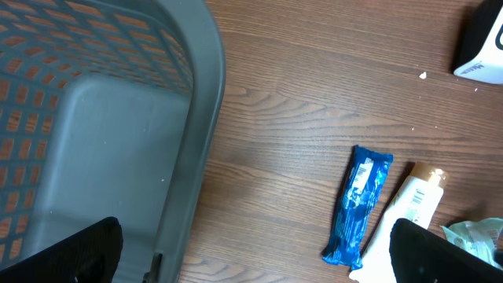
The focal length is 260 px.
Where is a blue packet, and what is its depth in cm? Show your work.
Location: (371, 165)
Edge pixels: (340, 263), (373, 152)
Size in pixels = sqrt((373 - 340)^2 + (263 - 152)^2) = 116 px
Actual size ≈ 17.8 cm
Distance = focal length * actual size / size in pixels = 260 * 17.8 / 116 = 39.9 cm
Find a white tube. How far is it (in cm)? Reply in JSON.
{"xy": [413, 205], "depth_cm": 37.4}
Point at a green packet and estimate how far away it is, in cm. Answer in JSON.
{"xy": [474, 236], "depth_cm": 37.6}
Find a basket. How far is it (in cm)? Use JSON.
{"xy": [112, 63], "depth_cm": 32.7}
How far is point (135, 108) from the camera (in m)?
0.411
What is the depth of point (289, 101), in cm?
41.5
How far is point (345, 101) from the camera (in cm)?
41.4
